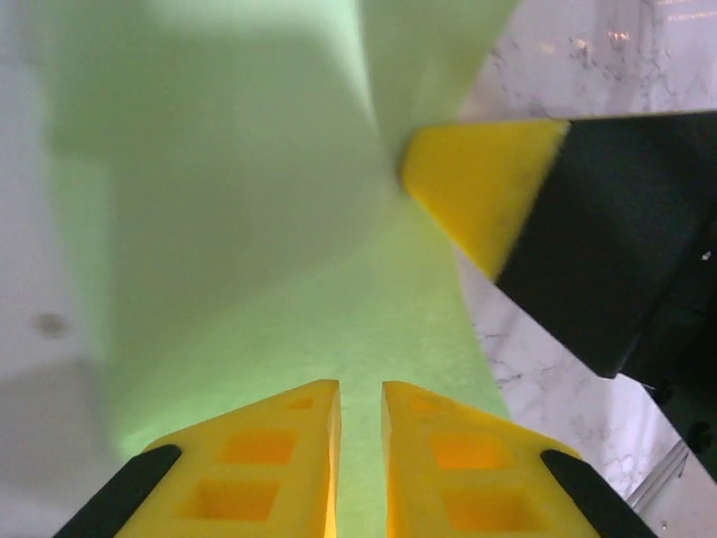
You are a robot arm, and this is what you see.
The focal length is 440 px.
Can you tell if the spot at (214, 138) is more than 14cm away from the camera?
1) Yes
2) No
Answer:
2
